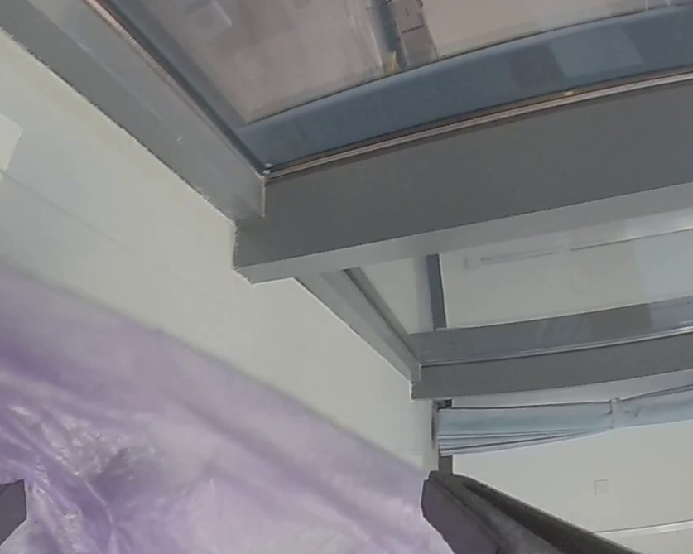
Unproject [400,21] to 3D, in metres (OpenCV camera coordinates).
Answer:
(0.075, -0.286, 0.459)

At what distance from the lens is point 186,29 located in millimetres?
436

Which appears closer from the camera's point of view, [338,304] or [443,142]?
[443,142]

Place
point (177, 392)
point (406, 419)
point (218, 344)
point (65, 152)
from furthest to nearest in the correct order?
1. point (406, 419)
2. point (218, 344)
3. point (177, 392)
4. point (65, 152)

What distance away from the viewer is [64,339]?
0.341 meters

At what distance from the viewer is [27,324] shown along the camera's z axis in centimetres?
30.5

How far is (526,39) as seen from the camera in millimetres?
482

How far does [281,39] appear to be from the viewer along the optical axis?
1.535 feet

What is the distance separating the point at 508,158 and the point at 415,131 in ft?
0.444

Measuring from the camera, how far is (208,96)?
536 millimetres

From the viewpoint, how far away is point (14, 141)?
306 mm

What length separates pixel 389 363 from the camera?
159.7 cm

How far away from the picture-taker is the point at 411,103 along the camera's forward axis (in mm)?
574

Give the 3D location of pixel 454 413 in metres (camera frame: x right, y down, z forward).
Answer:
(0.634, 0.766, 2.475)

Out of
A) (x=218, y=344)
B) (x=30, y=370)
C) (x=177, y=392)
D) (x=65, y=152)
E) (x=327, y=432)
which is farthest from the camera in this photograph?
(x=327, y=432)

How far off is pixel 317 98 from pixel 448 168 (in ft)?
0.637

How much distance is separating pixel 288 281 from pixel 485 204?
42.8 cm

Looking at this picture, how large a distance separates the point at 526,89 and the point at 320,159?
306mm

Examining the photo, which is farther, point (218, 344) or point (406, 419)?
point (406, 419)

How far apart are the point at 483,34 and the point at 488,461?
2.539 m

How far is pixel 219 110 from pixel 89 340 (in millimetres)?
365

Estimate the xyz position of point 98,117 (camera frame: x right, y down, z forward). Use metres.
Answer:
(-0.274, -0.188, 0.416)

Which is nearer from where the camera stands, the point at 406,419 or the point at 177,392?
the point at 177,392
